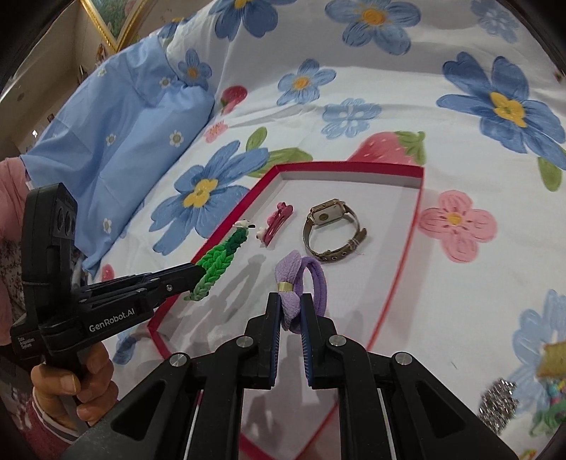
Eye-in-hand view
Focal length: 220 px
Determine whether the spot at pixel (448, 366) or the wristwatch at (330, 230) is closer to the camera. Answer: spot at pixel (448, 366)
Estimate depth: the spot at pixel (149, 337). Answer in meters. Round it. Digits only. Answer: 0.21
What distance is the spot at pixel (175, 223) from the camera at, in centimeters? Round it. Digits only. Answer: 37
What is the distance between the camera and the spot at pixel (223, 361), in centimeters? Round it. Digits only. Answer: 6
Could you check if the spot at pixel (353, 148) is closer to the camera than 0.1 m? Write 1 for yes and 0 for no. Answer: 0
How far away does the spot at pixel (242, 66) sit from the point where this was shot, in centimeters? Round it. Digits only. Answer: 43
